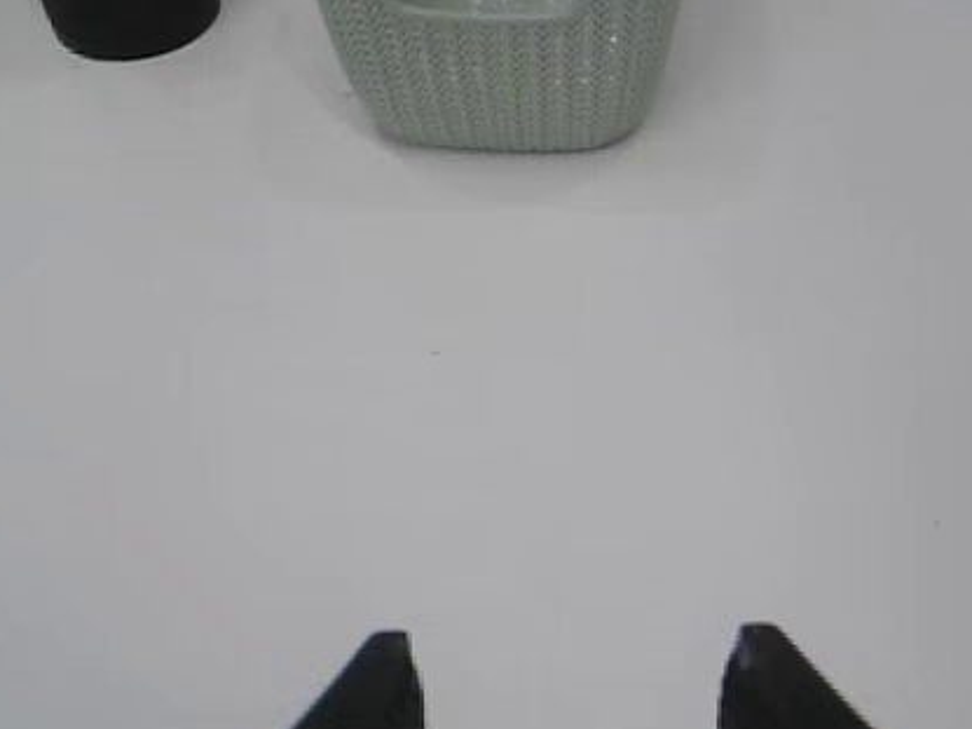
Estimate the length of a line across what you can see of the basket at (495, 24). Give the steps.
Real span ≈ 13.3 cm
Opposite edges: (329, 26), (673, 26)
Span in pixels = 673 - 329 = 344 px
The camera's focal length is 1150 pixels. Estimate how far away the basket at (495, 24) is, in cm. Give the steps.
Depth = focal length * real span / span in pixels = 1150 * 13.3 / 344 = 44.5 cm
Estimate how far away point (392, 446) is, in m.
0.404
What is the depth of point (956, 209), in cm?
46.8
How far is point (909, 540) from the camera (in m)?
0.379
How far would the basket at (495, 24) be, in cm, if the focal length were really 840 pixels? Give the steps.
Depth = focal length * real span / span in pixels = 840 * 13.3 / 344 = 32.5 cm
